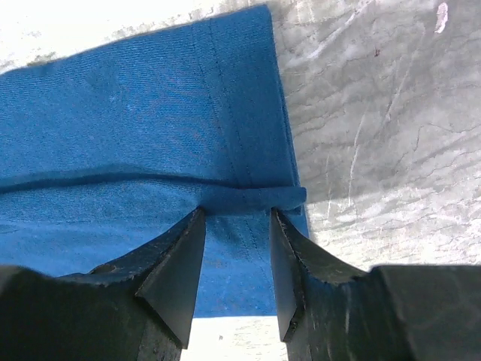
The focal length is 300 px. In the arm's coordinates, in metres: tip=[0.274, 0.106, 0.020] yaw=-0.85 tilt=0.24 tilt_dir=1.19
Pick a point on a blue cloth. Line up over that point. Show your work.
Blue cloth: pixel (129, 133)
Going straight down, the gripper lands at: (236, 215)
Gap right in the image ≈ -0.047 m
Gap up in the image ≈ 0.042 m
Image right, in the arm's axes = (cos(yaw), sin(yaw)) = (cos(-0.85), sin(-0.85)) = (0.660, -0.751)
Image up, in the arm's axes = (-sin(yaw), cos(yaw)) = (0.751, 0.660)
Move = gap right × image right + gap up × image up = -0.047 × (0.660, -0.751) + 0.042 × (0.751, 0.660) = (0.001, 0.063) m
Target = tip + move = (0.274, 0.106) + (0.001, 0.063) = (0.275, 0.169) m
Length of the move = √(0.001² + 0.063²) = 0.063 m
Lined up before moving (within 0.02 m)? 0.063 ≥ 0.02, so no
